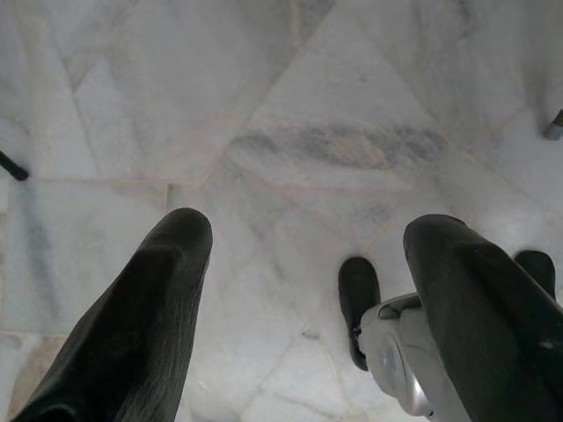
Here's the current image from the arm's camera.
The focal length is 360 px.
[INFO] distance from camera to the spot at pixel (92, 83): 70 cm
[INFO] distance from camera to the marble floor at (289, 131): 66 cm
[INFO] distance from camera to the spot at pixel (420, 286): 9 cm
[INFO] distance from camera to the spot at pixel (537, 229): 61 cm
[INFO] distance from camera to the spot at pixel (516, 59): 63 cm
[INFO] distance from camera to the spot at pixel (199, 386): 65 cm
